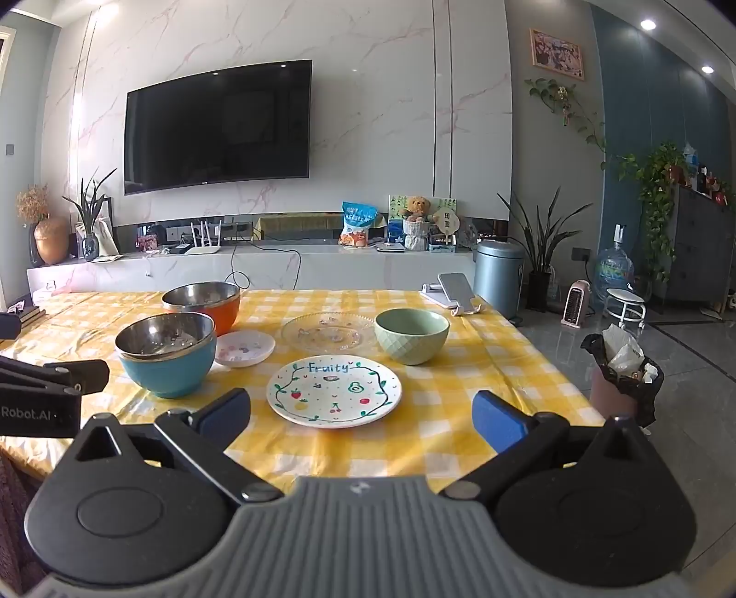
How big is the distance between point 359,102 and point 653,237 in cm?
213.9

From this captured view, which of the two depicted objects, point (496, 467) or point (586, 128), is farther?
point (586, 128)

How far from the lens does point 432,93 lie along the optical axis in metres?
1.615

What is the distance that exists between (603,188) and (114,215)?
3220 millimetres

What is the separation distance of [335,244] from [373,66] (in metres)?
1.046

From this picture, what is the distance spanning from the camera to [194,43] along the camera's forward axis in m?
1.433

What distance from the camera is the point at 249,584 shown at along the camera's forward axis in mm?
33

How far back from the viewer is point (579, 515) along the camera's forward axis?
0.143ft

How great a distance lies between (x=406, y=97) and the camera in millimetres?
1622

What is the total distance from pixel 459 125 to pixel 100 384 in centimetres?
199.4

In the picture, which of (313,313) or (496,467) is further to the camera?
(313,313)

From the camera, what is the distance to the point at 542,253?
68.07 inches

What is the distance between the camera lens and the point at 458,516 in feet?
0.160

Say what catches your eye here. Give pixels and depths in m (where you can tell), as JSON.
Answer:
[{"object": "black bag", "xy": [623, 373], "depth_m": 0.697}, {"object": "blue steel-lined bowl", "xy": [167, 354], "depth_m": 0.293}, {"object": "yellow checked tablecloth", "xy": [460, 414], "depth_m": 0.324}, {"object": "clear glass plate", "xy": [329, 331]}, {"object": "white stand", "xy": [453, 292], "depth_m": 0.615}, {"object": "small white dish", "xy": [244, 347], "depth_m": 0.452}]

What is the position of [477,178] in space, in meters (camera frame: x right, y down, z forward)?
(0.652, -0.742, 1.778)

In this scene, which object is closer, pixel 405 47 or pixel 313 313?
pixel 313 313

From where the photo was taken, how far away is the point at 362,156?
173.0cm

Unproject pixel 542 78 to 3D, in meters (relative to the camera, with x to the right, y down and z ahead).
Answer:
(1.113, -1.434, 1.561)
